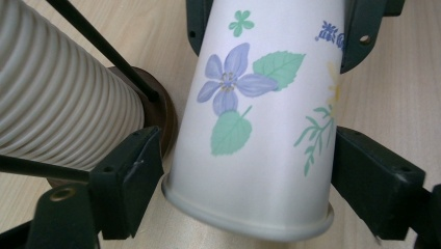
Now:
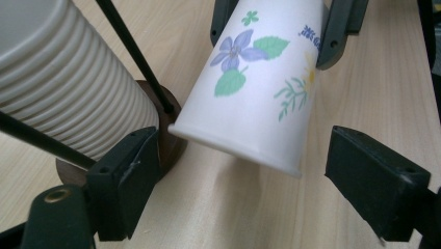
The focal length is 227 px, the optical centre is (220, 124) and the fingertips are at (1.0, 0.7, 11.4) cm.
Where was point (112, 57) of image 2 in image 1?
[79, 56]
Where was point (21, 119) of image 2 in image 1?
out of view
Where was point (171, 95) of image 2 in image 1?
[153, 81]
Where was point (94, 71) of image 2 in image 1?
[58, 75]
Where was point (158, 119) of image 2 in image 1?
[143, 111]
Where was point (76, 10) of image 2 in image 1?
[18, 5]
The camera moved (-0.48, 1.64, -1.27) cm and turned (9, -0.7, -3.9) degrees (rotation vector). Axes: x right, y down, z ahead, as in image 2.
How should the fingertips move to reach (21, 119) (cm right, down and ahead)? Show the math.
Same point in image 1: out of view, so can't triangulate
Depth ≈ 9.8 cm
Right of the camera ≈ -8.8 cm
Down from the camera ≈ -0.2 cm
From the fingertips = (right, down, depth) - fingertips = (-8.8, -0.2, 9.8) - (1.0, 0.7, 11.4) = (-9.8, -0.9, -1.6) cm
Between the fingers? no
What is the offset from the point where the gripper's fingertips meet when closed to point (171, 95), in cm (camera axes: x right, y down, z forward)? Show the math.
Same point in image 1: (153, 81)
Lens distortion: small
Without the rotation = (153, 81) rotated by (-9, 0.7, 3.9) degrees = (159, 113)
Disparity in y = 113 - 95 = 18 px
Pixels from centre = 113 - 124 = -11 px
Depth = (focal length × move down - pixels from centre × move ahead) / disparity = (227 × 1.64 - (-11) × (-1.27)) / 18 = (372.28 - 13.97) / 18 = 358.31 / 18 = 19.9 cm
Right of the camera = (x - centre x) × depth / focal length = (171 - 220) × 19.9 / 227 = -4.3 cm
Down from the camera = (y - centre y) × depth / focal length = (95 - 124) × 19.9 / 227 = -2.5 cm
From the fingertips = (right, down, depth) - fingertips = (-4.3, -2.5, 19.9) - (1.0, 0.7, 11.4) = (-5.3, -3.2, 8.5) cm
Between the fingers? no
